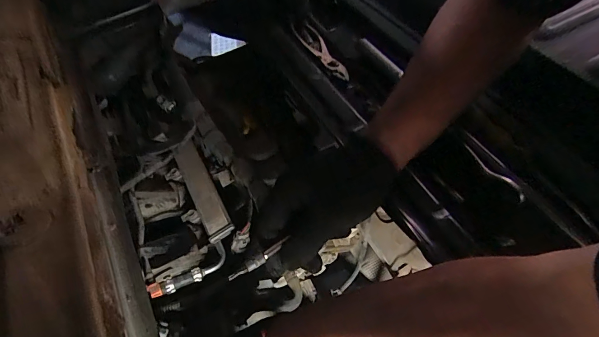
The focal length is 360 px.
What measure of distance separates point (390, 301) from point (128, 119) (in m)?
0.538

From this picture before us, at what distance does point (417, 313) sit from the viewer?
0.268m

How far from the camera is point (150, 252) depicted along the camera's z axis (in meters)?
0.416

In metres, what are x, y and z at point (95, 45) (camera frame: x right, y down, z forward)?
(-0.347, -0.208, 0.615)

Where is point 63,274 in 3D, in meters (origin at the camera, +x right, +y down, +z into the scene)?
(-0.170, 0.077, 0.262)

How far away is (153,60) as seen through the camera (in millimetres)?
665

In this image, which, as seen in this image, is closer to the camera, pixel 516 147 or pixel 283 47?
pixel 516 147

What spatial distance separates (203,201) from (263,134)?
124 millimetres

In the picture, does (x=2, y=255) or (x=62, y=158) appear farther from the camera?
(x=62, y=158)

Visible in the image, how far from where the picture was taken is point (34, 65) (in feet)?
1.378

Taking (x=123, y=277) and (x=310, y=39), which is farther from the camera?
(x=310, y=39)

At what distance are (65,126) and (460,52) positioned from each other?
406 millimetres

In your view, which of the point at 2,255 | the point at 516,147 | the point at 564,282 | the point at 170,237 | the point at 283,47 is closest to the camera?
the point at 564,282

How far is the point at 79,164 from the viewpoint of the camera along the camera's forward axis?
13.57 inches

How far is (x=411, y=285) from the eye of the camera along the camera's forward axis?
29.5 cm

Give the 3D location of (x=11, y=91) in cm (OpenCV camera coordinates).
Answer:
(-30.3, -8.0, 38.0)

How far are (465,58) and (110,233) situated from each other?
408 mm

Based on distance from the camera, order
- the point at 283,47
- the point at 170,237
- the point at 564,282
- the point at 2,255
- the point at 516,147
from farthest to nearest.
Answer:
1. the point at 283,47
2. the point at 170,237
3. the point at 516,147
4. the point at 2,255
5. the point at 564,282

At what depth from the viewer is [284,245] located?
0.327m

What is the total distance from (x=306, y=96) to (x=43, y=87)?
0.302 m

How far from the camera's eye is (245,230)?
0.427 meters

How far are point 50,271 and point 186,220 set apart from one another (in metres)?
0.215

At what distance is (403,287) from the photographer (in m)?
0.298
